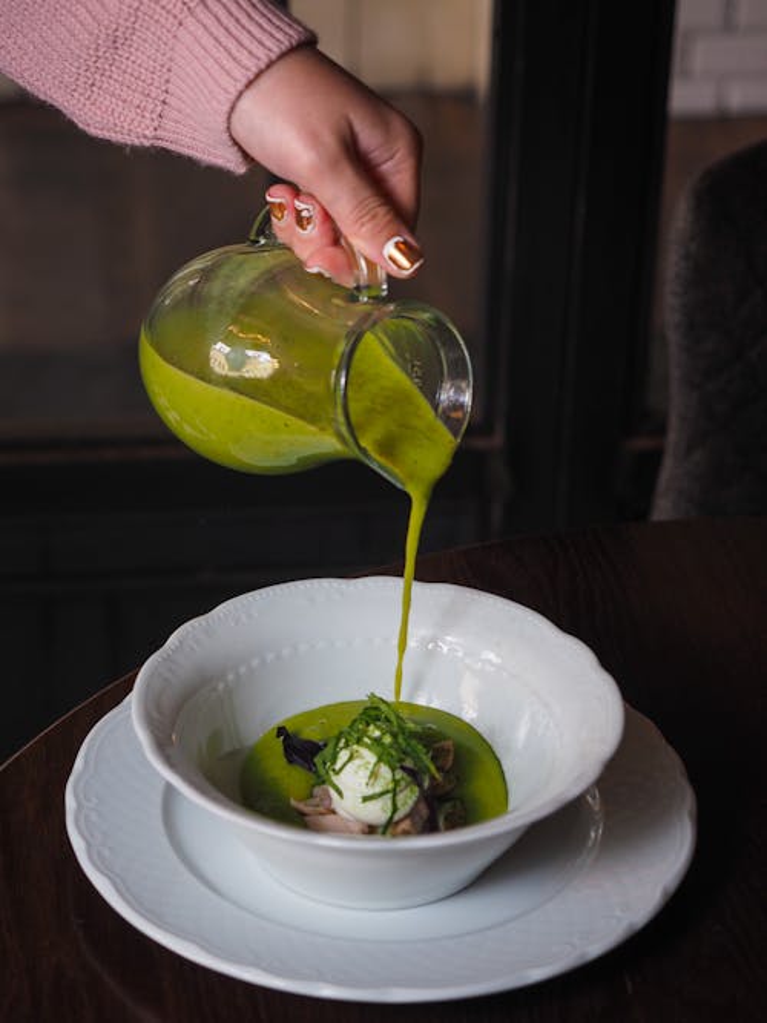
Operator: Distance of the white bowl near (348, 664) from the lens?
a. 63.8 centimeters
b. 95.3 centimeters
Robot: b.
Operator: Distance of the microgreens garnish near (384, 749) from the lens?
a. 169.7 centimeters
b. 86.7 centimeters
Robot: b.
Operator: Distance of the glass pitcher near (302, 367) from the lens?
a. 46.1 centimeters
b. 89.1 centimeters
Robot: b.
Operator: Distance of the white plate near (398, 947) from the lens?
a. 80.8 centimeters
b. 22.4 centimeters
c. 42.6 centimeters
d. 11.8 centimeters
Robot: a.
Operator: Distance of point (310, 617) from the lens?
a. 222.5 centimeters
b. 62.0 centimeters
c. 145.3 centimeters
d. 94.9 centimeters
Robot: d.
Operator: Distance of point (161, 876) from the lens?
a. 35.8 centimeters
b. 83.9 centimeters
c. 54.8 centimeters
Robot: b.
